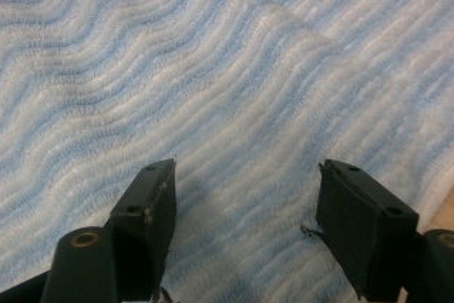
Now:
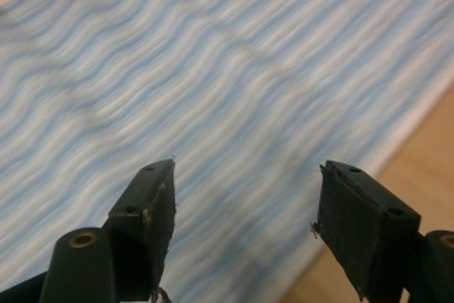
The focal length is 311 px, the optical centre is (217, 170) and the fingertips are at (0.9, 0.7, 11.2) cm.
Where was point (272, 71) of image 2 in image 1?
[310, 42]
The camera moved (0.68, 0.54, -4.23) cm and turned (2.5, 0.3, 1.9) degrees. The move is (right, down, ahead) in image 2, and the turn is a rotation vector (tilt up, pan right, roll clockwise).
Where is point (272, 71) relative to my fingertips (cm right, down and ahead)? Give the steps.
Match in image 1: (310, 42)
Lens distortion: small
Corrected for the turn = (310, 42) rotated by (-2.5, -0.3, -1.9) degrees = (303, 55)
Disparity in x = 303 - 272 = 31 px
Pixels from centre = 303 - 217 = 86 px
Depth = (focal length · move right - pixels from centre · move ahead) / disparity = (311 · 0.68 - 86 · (-4.23)) / 31 = (211.48 - (-363.78)) / 31 = 575.26 / 31 = 18.6 cm
Right of the camera = (x - centre x) · depth / focal length = (272 - 217) · 18.6 / 311 = 3.3 cm
Down from the camera = (y - centre y) · depth / focal length = (71 - 170) · 18.6 / 311 = -5.9 cm
From the fingertips = (right, down, depth) - fingertips = (3.3, -5.9, 18.6) - (0.9, 0.7, 11.2) = (2.4, -6.6, 7.4) cm
Is that point where the fingertips would close? no
